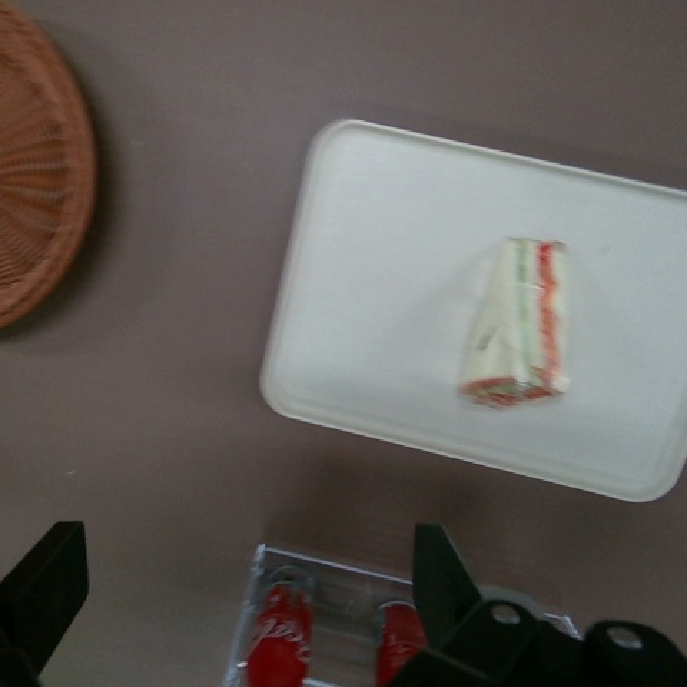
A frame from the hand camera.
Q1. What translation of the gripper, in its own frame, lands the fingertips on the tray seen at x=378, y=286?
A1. 8.6 cm right / 5.3 cm up / 33.7 cm forward

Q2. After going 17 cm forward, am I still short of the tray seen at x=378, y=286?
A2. yes

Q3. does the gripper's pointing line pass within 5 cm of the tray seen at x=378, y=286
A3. no

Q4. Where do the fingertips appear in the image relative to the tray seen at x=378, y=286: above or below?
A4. below

